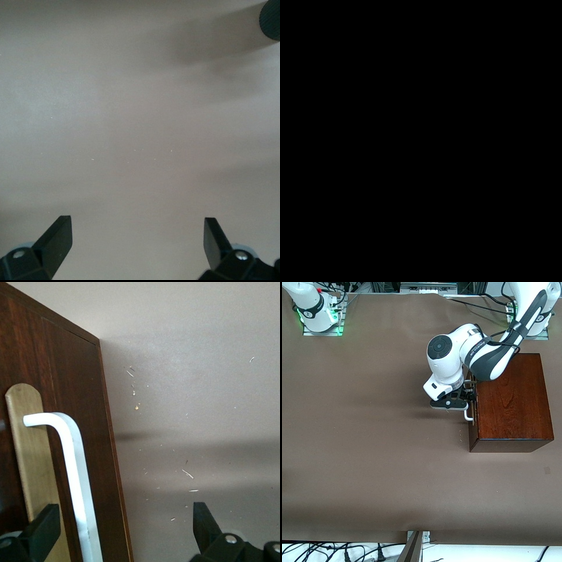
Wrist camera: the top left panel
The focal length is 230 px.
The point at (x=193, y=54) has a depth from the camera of 52.1 cm.
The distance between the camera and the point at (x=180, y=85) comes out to 53.4 cm.
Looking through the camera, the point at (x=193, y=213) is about 57.8 cm away.
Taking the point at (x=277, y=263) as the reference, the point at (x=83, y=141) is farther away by 47.9 cm.
